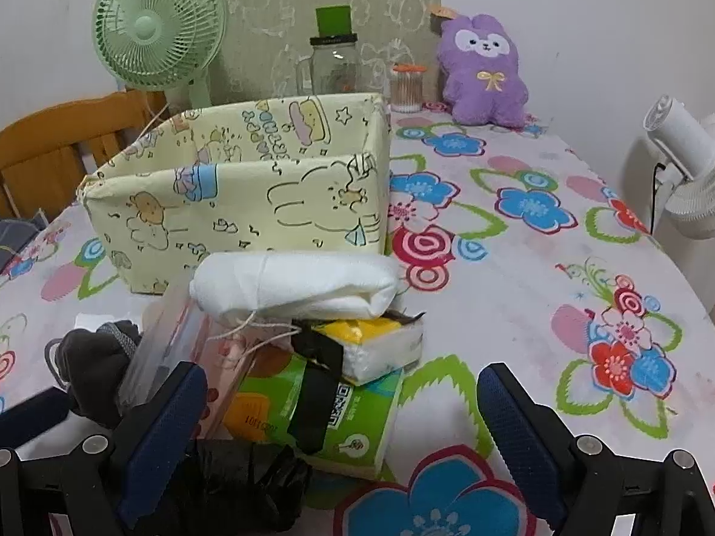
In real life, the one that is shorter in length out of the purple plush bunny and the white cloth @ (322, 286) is the white cloth.
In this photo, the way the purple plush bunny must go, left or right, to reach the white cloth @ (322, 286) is left.
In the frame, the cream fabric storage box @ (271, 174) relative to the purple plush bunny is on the left.
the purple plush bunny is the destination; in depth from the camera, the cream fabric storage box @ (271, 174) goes farther
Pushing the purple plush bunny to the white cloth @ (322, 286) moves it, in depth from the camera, closer
